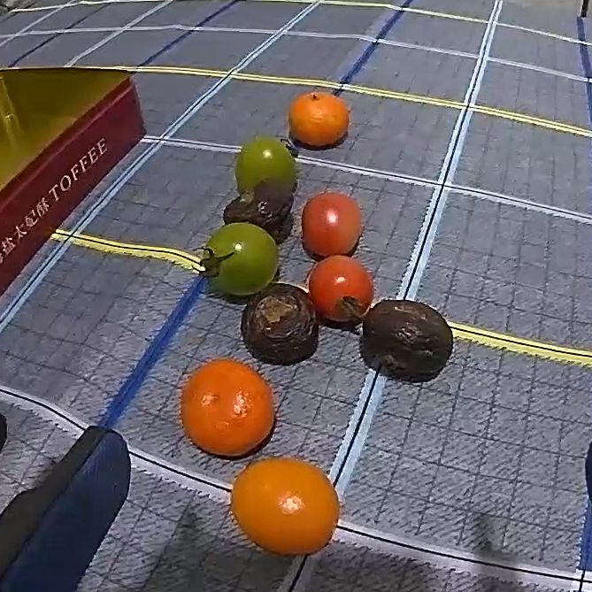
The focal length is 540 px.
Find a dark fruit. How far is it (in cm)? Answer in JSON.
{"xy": [407, 342], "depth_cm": 21.6}
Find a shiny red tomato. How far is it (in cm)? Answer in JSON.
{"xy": [328, 219], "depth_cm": 27.3}
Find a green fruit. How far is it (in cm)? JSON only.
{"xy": [240, 254], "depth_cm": 24.8}
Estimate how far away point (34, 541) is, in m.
0.065
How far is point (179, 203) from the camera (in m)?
0.322
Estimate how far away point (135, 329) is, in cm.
25.1
